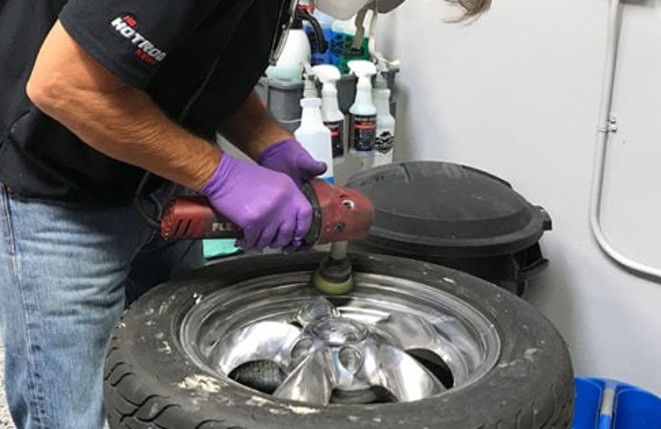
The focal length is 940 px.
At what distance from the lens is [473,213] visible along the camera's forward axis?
1.88 metres

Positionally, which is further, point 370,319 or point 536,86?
point 536,86

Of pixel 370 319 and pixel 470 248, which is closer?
pixel 370 319

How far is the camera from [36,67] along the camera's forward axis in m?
1.04

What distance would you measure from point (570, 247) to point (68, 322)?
1.32 m

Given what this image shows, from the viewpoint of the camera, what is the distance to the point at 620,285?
7.09 ft

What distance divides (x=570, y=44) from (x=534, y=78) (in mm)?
112

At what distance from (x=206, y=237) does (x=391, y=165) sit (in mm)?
913

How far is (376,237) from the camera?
181cm

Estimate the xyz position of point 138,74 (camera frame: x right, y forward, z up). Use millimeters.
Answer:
(-208, 996, 152)

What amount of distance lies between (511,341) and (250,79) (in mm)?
479

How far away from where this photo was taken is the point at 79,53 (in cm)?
100

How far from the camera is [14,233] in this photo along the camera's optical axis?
1.23m

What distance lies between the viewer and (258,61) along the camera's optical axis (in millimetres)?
1237

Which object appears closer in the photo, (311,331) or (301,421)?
(301,421)

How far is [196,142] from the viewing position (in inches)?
45.0

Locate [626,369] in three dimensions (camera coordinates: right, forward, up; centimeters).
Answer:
(67, 221, -35)

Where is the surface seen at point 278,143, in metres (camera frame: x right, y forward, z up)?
(-0.08, 1.41, 0.11)

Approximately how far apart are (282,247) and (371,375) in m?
0.20

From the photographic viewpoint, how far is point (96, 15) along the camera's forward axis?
0.96 meters

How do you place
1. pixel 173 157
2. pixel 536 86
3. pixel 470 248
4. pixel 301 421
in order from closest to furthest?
1. pixel 301 421
2. pixel 173 157
3. pixel 470 248
4. pixel 536 86

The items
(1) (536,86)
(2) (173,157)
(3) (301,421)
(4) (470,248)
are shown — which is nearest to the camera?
(3) (301,421)

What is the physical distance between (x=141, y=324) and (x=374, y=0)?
20.8 inches
